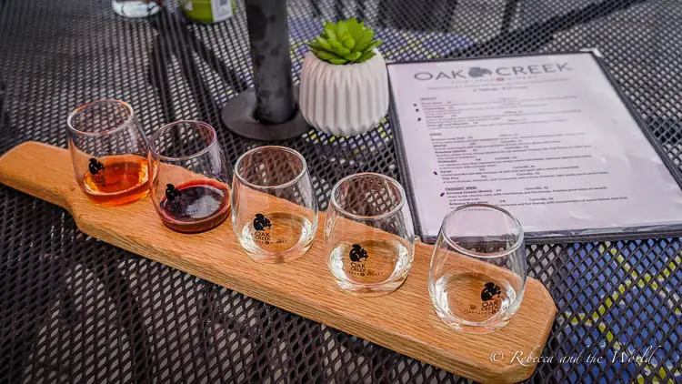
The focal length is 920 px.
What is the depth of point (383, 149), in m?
0.889
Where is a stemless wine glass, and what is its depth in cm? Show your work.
Position in the image: (477, 268)
Edges: (471, 332), (485, 204)
Size in the image = √((485 − 471)² + (332 − 204)²) = 129 px
Physical size ≈ 10.0 cm
Distance = focal length × physical size / size in the image = 920 × 10.0 / 129 = 71.3 cm
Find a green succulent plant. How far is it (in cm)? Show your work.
Position in the image: (345, 43)
Edges: (308, 45), (382, 40)
Size in the image = √((382 − 308)² + (45 − 40)²) = 74 px
Physical size ≈ 6.8 cm
Distance = focal length × physical size / size in the image = 920 × 6.8 / 74 = 84.5 cm
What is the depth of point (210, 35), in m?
1.080
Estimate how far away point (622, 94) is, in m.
0.944
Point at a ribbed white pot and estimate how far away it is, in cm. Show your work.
Position in the image: (344, 95)
Edges: (299, 95), (387, 95)
Size in the image = 387 − 299 = 88 px
Physical size ≈ 8.3 cm
Distance = focal length × physical size / size in the image = 920 × 8.3 / 88 = 86.8 cm
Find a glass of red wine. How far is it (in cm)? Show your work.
Position in the image: (188, 176)
Edges: (178, 121), (198, 231)
Size in the image = √((198 − 178)² + (231 − 121)²) = 112 px
Physical size ≈ 9.5 cm
Distance = focal length × physical size / size in the image = 920 × 9.5 / 112 = 78.0 cm
